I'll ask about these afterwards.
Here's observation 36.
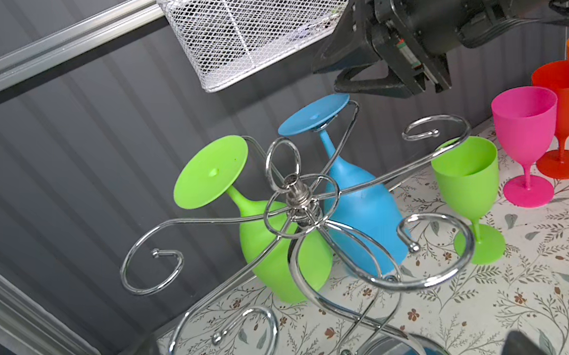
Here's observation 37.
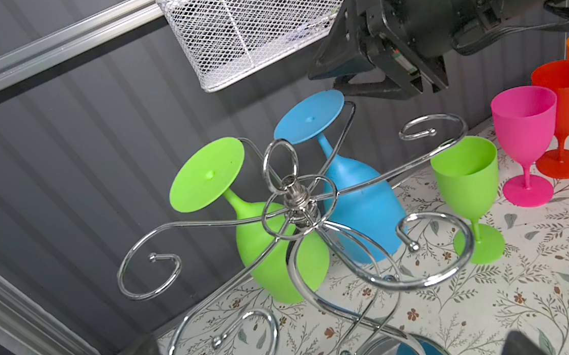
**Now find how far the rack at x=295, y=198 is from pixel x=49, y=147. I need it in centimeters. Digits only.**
45.5

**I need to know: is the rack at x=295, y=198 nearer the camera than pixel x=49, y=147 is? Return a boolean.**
True

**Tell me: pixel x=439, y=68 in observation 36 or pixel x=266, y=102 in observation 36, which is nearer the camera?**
pixel x=439, y=68 in observation 36

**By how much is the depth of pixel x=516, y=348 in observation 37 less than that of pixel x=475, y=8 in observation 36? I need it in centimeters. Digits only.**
12.8

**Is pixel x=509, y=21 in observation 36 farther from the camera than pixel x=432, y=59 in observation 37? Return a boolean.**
False

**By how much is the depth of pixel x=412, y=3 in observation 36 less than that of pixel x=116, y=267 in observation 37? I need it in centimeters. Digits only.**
41.6

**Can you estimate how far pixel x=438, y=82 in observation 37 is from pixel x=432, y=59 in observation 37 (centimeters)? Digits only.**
1.9

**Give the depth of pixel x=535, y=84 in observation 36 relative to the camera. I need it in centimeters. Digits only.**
48.8

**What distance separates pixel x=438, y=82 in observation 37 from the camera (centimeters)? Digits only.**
26.8

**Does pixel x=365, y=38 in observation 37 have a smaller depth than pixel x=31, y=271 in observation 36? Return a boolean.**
True

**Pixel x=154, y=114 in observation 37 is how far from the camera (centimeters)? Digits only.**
55.4

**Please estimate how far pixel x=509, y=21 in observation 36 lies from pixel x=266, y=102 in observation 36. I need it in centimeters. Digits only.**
42.3

